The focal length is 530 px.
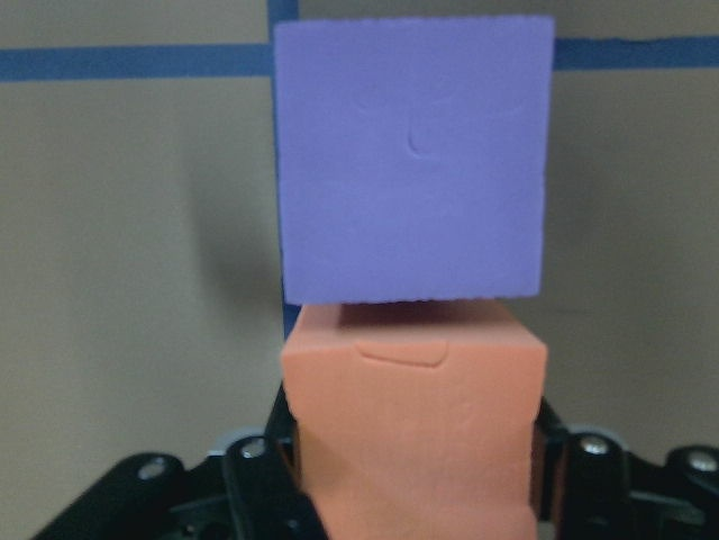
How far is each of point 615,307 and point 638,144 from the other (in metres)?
0.057

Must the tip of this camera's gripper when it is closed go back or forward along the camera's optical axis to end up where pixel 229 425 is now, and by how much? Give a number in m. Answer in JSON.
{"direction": "forward", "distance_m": 0.035}

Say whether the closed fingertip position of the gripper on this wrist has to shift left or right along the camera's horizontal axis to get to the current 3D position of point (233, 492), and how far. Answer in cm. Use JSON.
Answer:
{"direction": "left", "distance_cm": 3.5}

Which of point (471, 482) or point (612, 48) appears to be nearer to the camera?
point (471, 482)

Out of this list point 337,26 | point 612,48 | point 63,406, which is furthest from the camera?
point 63,406

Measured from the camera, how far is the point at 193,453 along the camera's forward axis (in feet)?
0.643

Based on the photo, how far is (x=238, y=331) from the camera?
0.613 feet

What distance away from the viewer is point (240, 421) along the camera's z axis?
0.194m

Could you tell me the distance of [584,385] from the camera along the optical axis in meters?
0.193

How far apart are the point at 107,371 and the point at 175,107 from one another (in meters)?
0.097

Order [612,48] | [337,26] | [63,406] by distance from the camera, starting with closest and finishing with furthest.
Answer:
1. [337,26]
2. [612,48]
3. [63,406]

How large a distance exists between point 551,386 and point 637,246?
5.8 cm

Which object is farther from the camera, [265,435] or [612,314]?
[612,314]

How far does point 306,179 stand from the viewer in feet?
0.386

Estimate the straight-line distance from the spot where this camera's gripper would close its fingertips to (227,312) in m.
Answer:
0.071

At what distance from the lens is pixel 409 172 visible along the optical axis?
11.7 cm

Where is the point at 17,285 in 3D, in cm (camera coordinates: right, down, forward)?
(-12.2, 0.6, 18.2)

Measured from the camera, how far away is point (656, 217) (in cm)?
18.1

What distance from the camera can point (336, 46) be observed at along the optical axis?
11.2 centimetres

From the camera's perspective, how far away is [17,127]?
17.2 cm

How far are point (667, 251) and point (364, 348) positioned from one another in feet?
0.416

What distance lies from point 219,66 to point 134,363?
0.352 ft

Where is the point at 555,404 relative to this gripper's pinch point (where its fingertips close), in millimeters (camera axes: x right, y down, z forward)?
(58, 12, 35)

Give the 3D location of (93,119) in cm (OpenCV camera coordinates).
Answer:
(-9.0, -4.9, 17.2)

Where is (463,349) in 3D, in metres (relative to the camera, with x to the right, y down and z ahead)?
(0.021, 0.018, 0.117)

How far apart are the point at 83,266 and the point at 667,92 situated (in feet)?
0.674

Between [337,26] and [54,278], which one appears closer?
[337,26]
